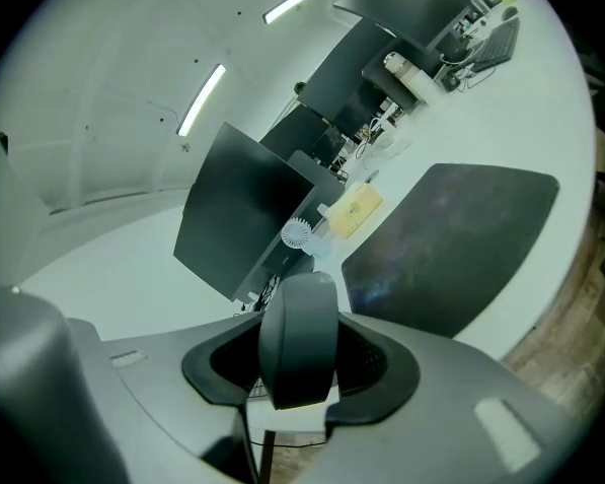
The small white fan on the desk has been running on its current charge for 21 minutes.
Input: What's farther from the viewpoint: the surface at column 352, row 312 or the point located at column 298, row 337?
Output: the surface at column 352, row 312
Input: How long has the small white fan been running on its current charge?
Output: It has been running for 21 minutes.
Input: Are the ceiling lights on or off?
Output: They are on.
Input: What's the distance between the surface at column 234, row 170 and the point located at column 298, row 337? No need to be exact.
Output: 41 cm
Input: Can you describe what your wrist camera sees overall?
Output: I see a white desk in an office-like room, tilted in a wide fisheye view, with several dark monitors, a large dark mat, a small white fan and a keyboard on it. Grey and black parts of my gripper fill the bottom of the view, and there is a pale ceiling at the upper left and a wood-look floor at the right.
